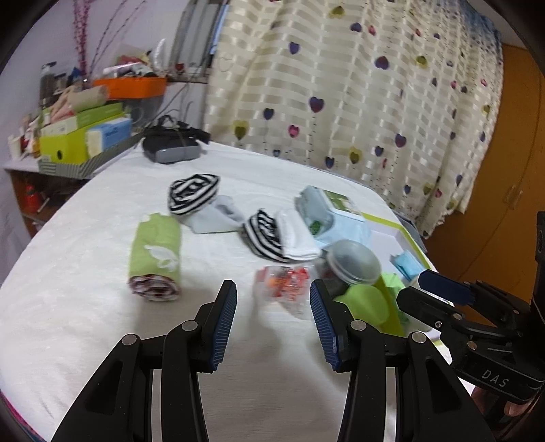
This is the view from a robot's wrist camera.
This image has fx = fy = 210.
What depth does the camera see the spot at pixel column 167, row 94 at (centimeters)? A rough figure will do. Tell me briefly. The depth of the spot at pixel column 167, row 94 is 64 cm.
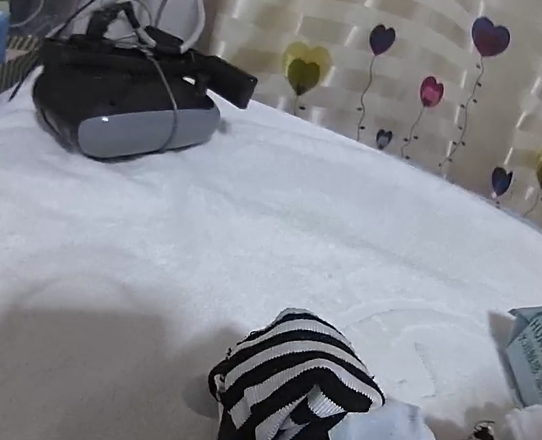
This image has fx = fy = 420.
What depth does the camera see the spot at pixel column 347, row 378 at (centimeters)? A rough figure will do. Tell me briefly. The depth of the spot at pixel column 347, row 378 is 10 cm.
